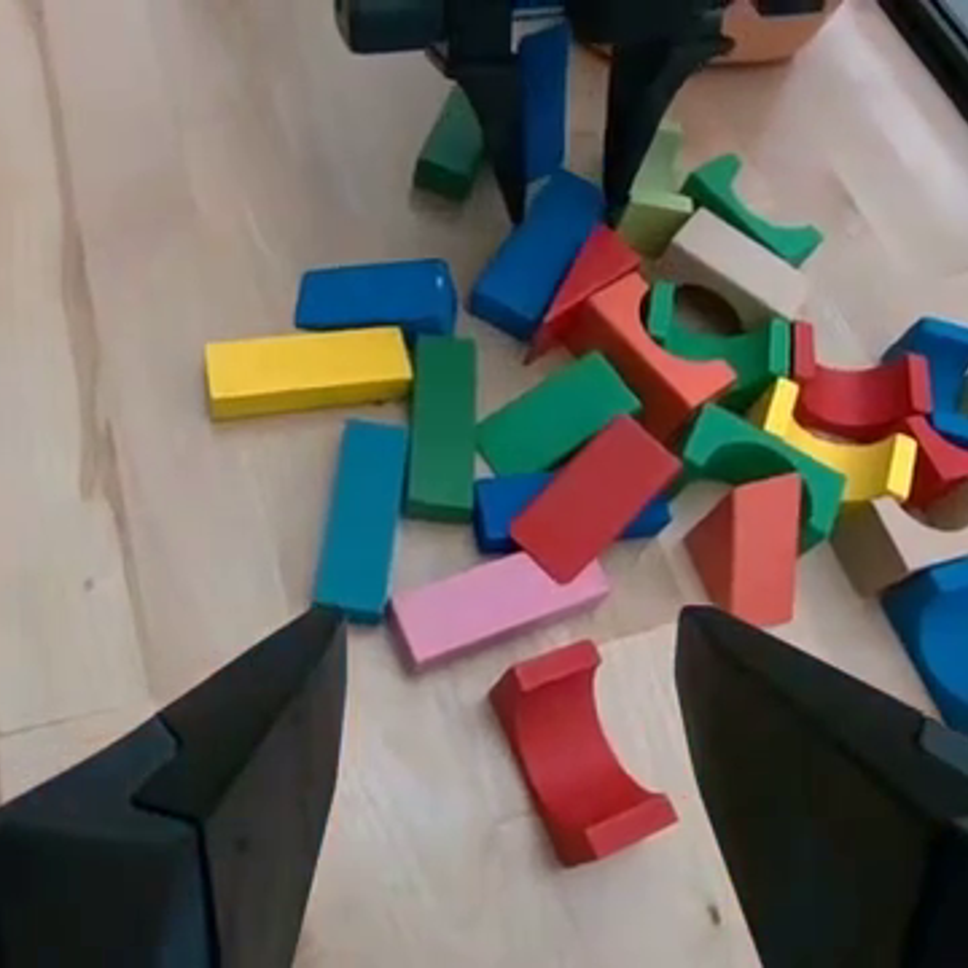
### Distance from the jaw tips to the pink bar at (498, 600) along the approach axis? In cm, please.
16.8 centimeters

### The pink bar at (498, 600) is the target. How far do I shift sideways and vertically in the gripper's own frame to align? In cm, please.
1.2 centimeters to the right, 8.4 centimeters down

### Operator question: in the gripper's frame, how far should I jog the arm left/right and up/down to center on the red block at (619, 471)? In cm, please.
5.6 centimeters to the right, 4.7 centimeters down

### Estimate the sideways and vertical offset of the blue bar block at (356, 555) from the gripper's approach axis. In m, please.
0.036 meters to the left, 0.069 meters down

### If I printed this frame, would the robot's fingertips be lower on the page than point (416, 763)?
no

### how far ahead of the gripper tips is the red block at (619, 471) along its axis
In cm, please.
19.3 centimeters

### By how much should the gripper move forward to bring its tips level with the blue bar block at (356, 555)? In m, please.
0.172 meters

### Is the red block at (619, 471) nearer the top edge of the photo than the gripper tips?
yes

